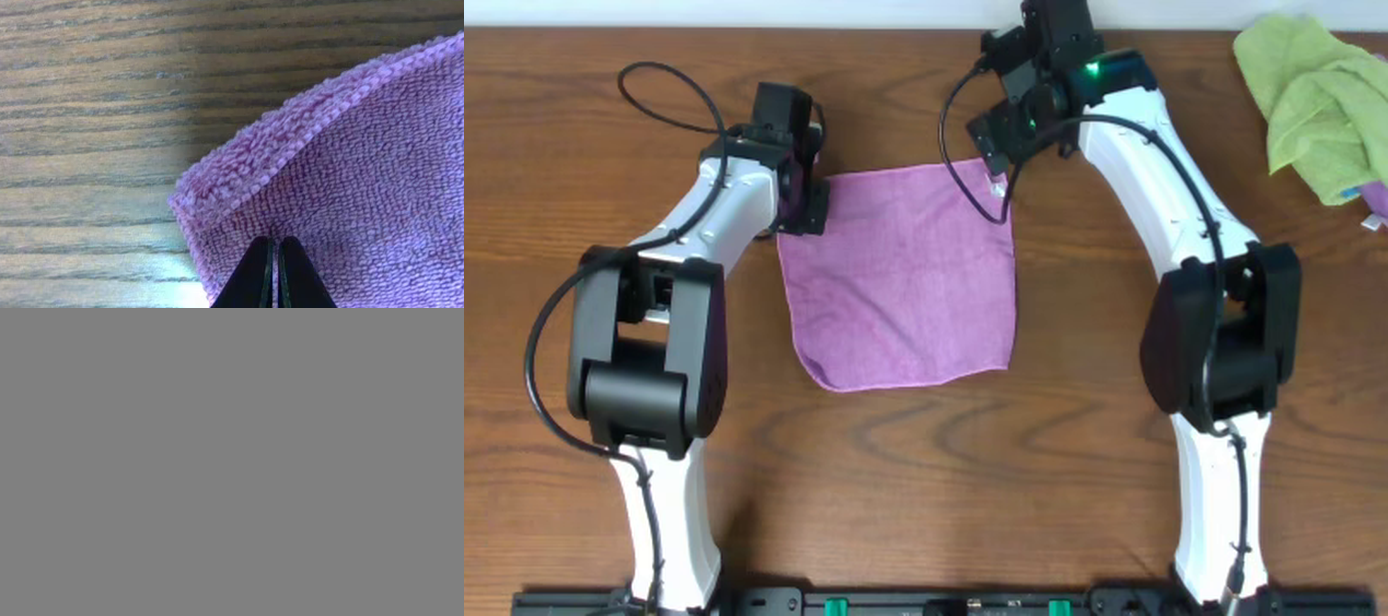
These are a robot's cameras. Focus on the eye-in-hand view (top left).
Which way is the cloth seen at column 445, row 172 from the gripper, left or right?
Right
